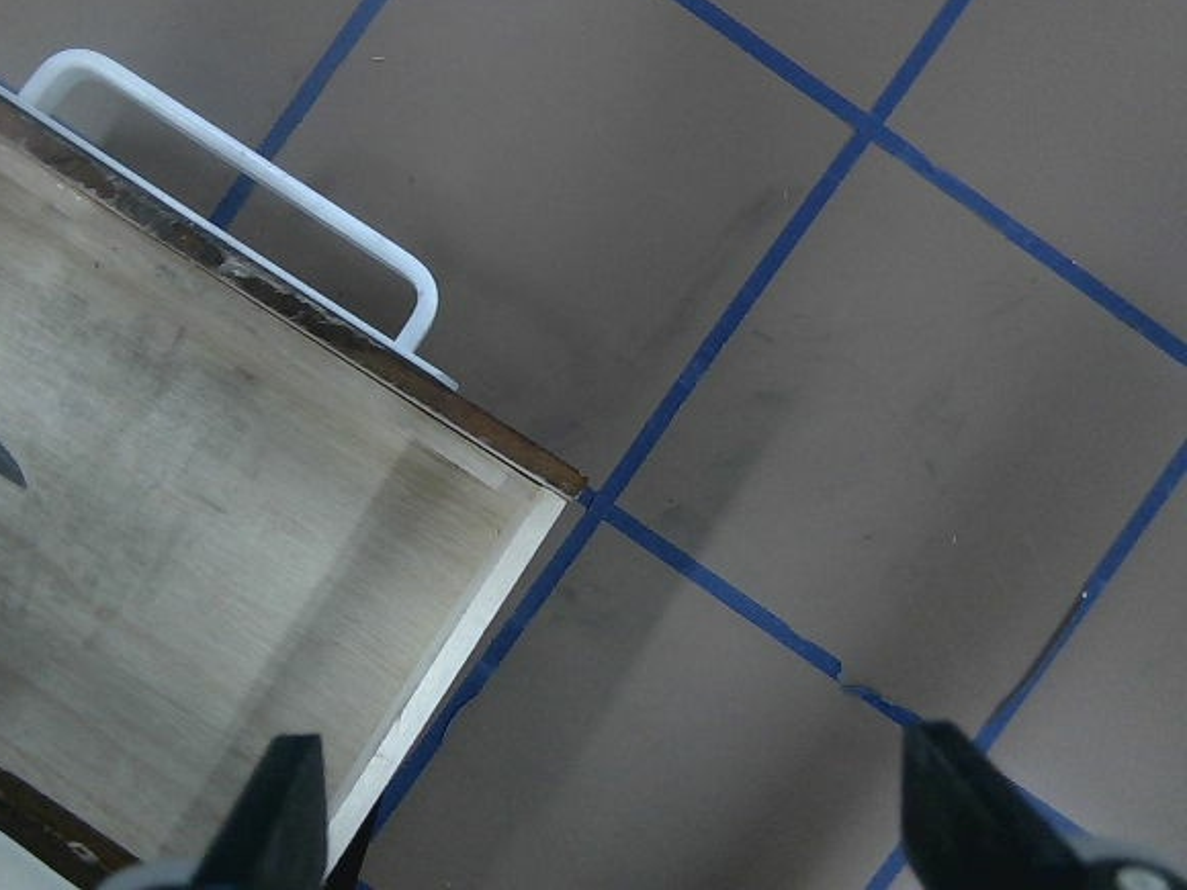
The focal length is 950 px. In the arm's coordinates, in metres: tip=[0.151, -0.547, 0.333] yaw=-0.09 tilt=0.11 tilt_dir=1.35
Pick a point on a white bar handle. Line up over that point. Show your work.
White bar handle: pixel (74, 66)
Spot straight below the gripper: (554, 520)
Offset right in the picture ≈ -0.173 m
Offset up in the picture ≈ 0.184 m
Picture right, in the arm's axes = (cos(yaw), sin(yaw)) = (cos(-0.09), sin(-0.09)) = (0.996, -0.090)
Picture up, in the arm's axes = (-sin(yaw), cos(yaw)) = (0.090, 0.996)
Move = offset right · picture right + offset up · picture up = -0.173 · (0.996, -0.090) + 0.184 · (0.090, 0.996) = (-0.156, 0.199) m
Goal = tip + move = (0.151, -0.547) + (-0.156, 0.199) = (-0.005, -0.348) m
Distance to move = √((-0.156)² + 0.199²) = 0.253 m
Lined up before moving (within 0.02 m)? 0.253 ≥ 0.02, so no
